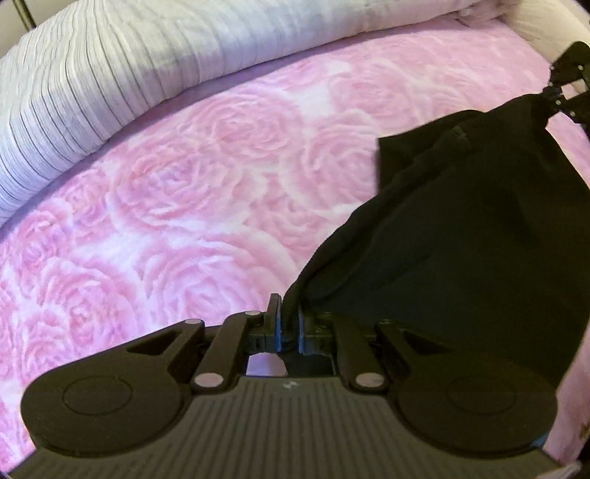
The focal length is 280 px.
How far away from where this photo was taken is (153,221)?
0.736 ft

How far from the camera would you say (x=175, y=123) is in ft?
0.848

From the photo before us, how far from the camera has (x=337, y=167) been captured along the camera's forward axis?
25.1 cm

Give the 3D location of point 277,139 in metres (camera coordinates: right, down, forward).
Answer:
(-0.016, -0.102, 0.257)

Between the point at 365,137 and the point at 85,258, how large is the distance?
1.011ft

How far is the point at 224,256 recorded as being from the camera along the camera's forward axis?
0.218 m

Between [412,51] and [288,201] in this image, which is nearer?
[288,201]

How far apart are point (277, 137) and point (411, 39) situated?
0.356 m

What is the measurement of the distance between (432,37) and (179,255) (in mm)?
566

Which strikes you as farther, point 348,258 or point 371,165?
point 371,165

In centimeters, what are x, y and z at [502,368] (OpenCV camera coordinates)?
(5.9, 3.6, 5.6)

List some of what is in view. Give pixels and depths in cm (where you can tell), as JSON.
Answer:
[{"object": "rolled white ribbed quilt", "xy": [92, 85]}, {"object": "pink rose-patterned bedspread", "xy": [166, 206], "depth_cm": 22.9}]

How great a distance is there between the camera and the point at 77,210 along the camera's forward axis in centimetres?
22.0

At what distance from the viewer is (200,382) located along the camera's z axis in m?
0.060

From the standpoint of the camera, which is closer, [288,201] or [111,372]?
[111,372]

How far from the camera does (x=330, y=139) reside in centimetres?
26.1

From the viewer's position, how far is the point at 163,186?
23.4cm

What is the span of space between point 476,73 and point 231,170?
0.464 m
